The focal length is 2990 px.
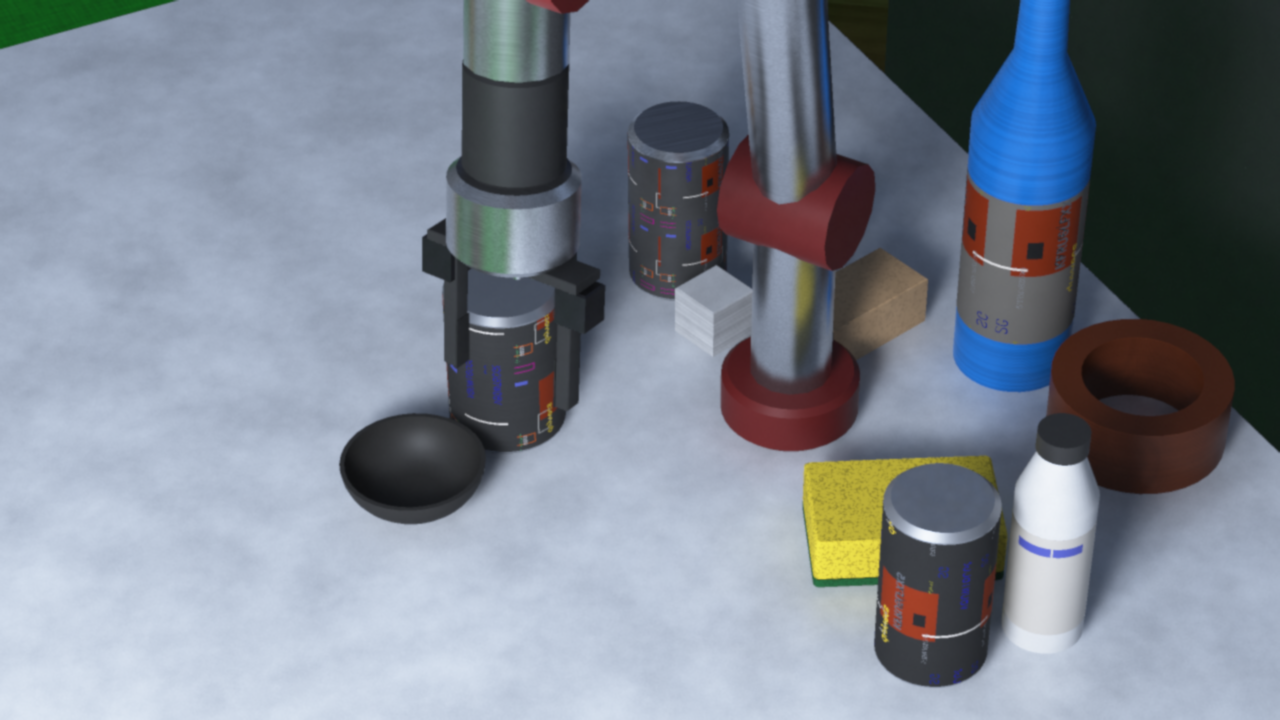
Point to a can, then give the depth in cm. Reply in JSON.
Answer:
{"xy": [507, 365], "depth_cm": 183.3}

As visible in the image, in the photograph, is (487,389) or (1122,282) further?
(1122,282)

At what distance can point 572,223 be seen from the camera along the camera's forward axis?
1.47 metres

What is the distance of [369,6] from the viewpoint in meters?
2.28

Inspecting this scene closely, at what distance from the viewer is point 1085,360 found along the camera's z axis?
1.88 metres

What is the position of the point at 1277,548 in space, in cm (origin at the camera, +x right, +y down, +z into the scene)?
(38.6, 11.4, 181.5)

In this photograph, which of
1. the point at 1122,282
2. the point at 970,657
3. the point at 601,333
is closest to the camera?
the point at 970,657

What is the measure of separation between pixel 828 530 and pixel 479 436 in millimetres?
240

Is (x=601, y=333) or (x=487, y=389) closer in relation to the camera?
(x=487, y=389)

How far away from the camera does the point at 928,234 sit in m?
2.06

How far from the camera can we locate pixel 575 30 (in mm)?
2253

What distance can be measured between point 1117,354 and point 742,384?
0.789 feet

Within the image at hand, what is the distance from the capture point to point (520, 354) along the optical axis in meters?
1.83

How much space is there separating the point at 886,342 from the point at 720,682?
0.33 meters

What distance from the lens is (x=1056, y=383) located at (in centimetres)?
186.1

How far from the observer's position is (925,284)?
77.25 inches

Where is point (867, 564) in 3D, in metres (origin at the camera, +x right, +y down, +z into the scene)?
(0.135, 0.122, 1.779)

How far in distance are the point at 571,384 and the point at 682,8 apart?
816 millimetres
